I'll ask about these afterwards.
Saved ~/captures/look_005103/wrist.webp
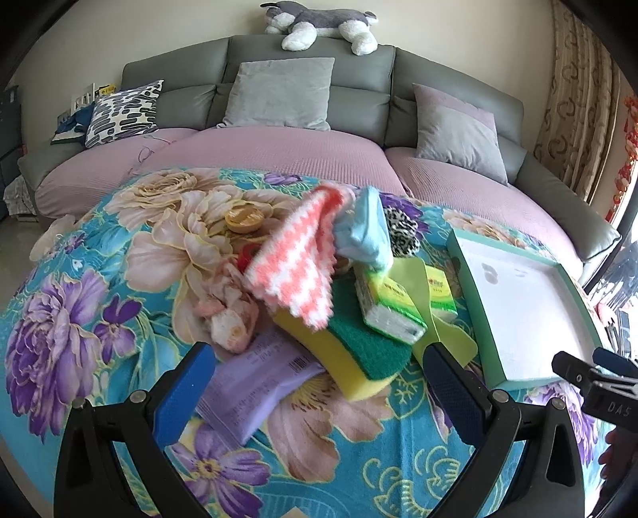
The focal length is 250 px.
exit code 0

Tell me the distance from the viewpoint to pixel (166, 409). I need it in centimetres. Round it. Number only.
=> 6
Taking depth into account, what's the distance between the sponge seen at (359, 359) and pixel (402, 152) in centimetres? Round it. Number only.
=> 90
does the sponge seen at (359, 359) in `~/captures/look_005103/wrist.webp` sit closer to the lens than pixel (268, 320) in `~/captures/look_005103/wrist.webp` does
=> Yes
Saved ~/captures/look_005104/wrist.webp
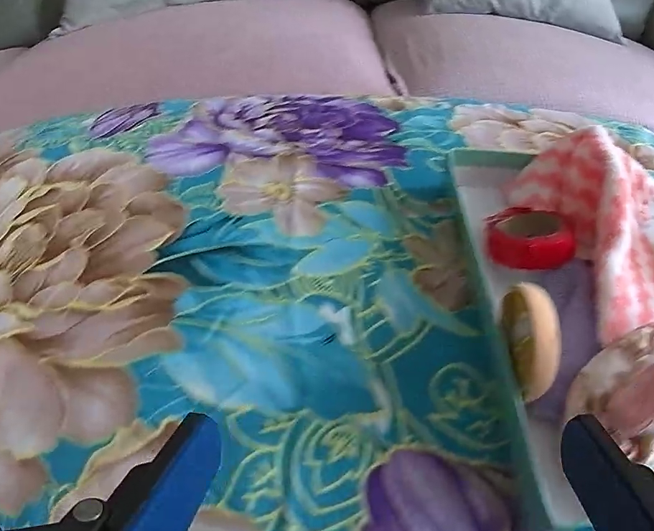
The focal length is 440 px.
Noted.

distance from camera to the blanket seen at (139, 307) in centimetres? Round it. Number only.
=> 22
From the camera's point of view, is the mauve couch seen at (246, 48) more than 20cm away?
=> Yes
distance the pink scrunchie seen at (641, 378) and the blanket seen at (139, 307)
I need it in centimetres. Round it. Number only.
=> 24
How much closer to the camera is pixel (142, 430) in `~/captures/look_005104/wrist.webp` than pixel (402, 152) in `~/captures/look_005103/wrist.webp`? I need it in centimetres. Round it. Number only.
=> 64
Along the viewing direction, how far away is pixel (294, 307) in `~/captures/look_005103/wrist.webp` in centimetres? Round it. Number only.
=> 14
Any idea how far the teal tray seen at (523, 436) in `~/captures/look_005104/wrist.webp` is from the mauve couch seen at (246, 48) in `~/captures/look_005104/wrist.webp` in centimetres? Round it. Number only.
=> 52
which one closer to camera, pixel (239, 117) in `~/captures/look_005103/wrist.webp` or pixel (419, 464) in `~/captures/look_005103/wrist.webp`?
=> pixel (419, 464) in `~/captures/look_005103/wrist.webp`
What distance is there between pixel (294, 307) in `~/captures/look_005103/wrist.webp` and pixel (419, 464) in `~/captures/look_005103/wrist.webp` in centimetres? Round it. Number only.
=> 15
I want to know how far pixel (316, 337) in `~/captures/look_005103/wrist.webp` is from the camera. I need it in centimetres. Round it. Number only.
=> 16
